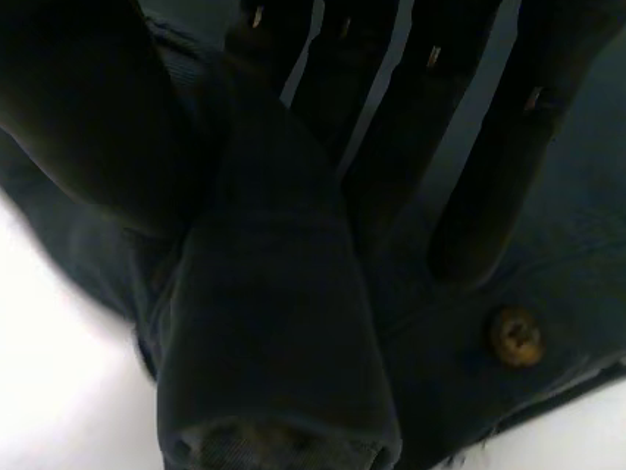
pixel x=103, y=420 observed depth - 19.8 cm
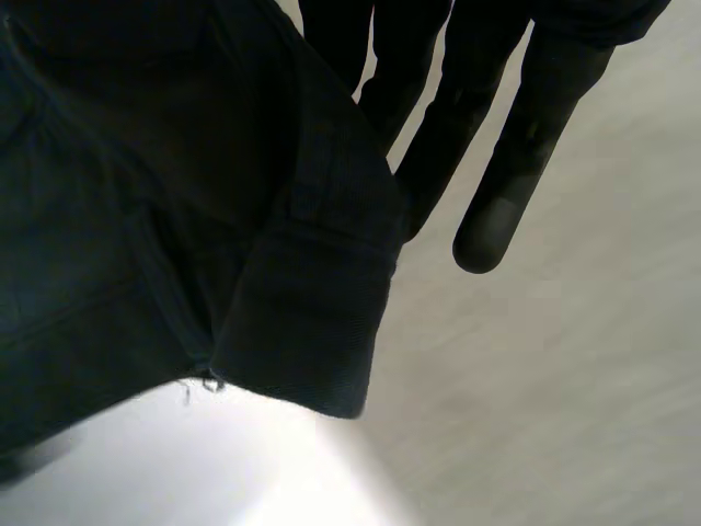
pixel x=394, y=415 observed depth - 59.7 cm
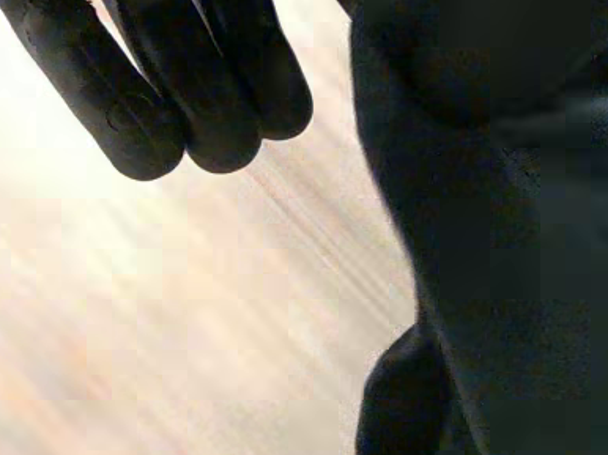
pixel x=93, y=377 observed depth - 57.0 cm
